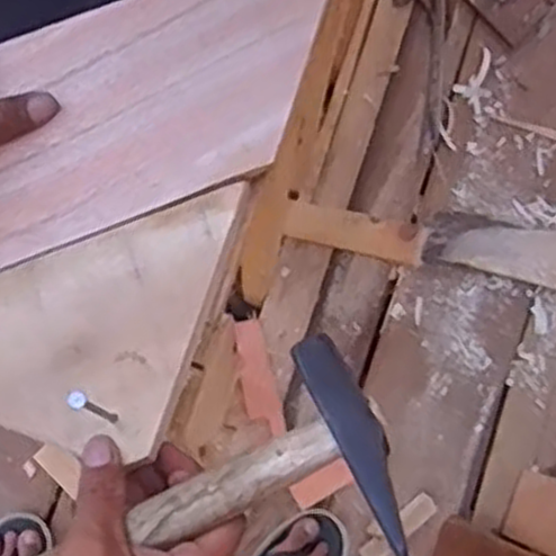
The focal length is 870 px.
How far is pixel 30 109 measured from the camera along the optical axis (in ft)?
1.52

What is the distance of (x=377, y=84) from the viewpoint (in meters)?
1.27

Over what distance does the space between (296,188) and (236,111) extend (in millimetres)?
777

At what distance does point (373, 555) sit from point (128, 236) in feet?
2.74

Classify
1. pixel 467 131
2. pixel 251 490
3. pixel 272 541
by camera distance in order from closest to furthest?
1. pixel 251 490
2. pixel 272 541
3. pixel 467 131

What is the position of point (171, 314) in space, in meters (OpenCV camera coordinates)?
(-0.055, 0.019, 0.448)

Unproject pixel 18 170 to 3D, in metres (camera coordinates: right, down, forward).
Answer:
(-0.141, -0.059, 0.468)

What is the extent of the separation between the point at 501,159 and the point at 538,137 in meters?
0.07

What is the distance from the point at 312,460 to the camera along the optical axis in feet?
1.36

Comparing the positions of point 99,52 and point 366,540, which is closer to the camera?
point 99,52

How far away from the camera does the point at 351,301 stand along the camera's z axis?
48.54 inches

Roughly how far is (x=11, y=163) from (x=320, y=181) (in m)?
0.82

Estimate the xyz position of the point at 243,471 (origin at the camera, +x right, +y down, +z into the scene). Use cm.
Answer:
(-1.6, 9.1, 41.4)

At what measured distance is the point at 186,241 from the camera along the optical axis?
46.2 centimetres

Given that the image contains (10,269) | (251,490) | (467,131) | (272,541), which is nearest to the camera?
(251,490)

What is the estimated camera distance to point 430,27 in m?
1.28

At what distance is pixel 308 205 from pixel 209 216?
0.77m

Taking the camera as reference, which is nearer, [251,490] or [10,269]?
[251,490]

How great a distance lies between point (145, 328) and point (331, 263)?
2.628 feet

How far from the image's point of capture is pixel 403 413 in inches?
47.75

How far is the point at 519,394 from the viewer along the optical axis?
1.22 meters

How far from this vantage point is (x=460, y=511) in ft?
3.95

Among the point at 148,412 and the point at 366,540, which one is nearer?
the point at 148,412
